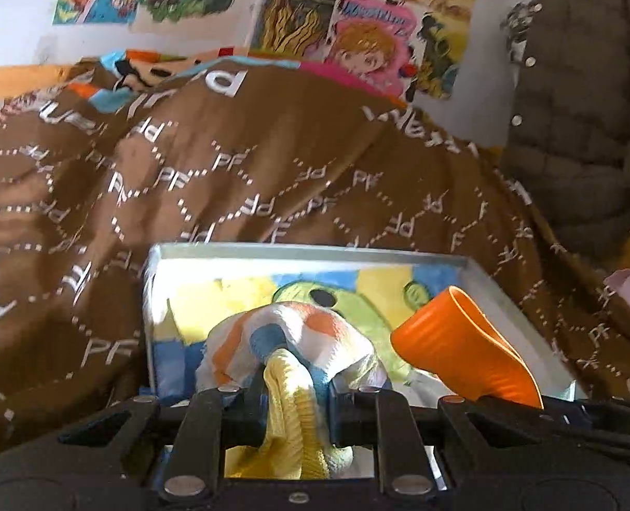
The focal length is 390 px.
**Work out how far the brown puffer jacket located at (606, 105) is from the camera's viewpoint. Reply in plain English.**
I'd estimate 540 mm.

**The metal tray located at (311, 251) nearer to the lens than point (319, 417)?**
nope

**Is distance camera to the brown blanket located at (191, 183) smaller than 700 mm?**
yep

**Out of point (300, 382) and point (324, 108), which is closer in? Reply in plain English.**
Looks like point (300, 382).

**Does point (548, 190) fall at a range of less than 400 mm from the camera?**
nope

